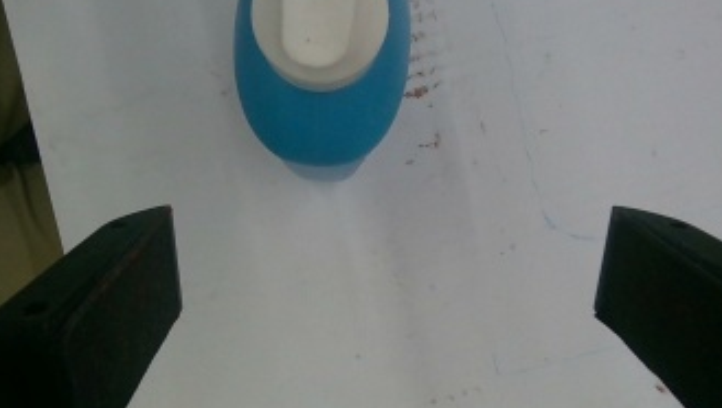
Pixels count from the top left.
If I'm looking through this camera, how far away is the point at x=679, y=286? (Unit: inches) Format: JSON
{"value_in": 3.0}
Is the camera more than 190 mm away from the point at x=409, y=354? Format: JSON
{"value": true}
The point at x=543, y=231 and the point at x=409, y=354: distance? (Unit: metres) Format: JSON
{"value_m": 0.117}
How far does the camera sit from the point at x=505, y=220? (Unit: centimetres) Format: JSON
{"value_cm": 31.0}
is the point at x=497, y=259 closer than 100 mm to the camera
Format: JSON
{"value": false}
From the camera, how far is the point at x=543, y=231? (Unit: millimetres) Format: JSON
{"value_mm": 312}
